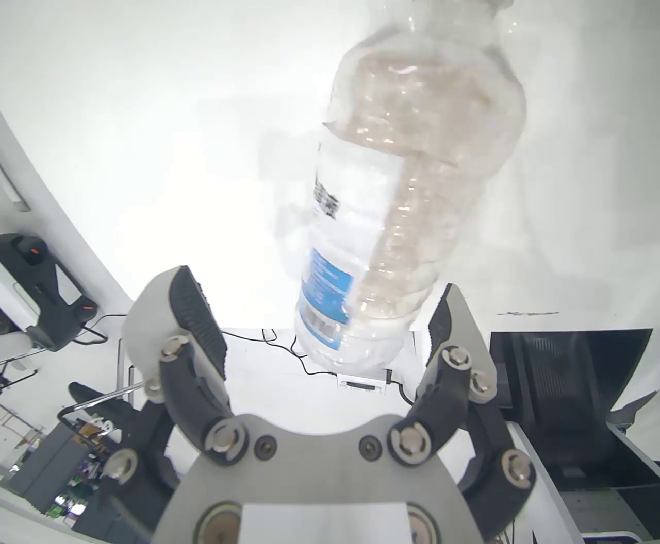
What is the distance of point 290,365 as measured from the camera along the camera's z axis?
4.482 ft

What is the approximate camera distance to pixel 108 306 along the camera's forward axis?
4.791 ft

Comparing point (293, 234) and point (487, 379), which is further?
point (293, 234)

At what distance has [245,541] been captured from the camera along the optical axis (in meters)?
0.045

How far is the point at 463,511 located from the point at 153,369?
97 mm

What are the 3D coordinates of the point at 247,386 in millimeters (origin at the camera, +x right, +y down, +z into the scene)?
(-478, 742, 1594)

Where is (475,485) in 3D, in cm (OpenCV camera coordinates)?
(4.3, 5.9, 6.4)

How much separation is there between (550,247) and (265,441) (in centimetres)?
16.6

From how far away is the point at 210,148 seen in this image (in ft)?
0.472

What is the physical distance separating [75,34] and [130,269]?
7.15 inches

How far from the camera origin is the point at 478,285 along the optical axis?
154 mm

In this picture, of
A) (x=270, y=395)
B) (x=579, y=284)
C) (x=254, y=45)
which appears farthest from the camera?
(x=270, y=395)

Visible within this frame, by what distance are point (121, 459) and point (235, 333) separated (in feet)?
4.429

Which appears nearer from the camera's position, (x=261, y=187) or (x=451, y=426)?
(x=451, y=426)

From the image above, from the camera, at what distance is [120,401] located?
127.9 cm

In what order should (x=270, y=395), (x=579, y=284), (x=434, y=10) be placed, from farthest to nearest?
1. (x=270, y=395)
2. (x=579, y=284)
3. (x=434, y=10)

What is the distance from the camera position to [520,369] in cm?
56.2

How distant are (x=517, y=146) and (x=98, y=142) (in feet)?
0.822

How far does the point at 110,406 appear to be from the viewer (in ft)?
4.030

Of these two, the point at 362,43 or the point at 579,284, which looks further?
the point at 579,284

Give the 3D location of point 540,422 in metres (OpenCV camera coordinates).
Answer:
(0.501, 0.341, 0.521)

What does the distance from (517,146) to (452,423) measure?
120 mm

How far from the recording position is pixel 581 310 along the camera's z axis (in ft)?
0.476
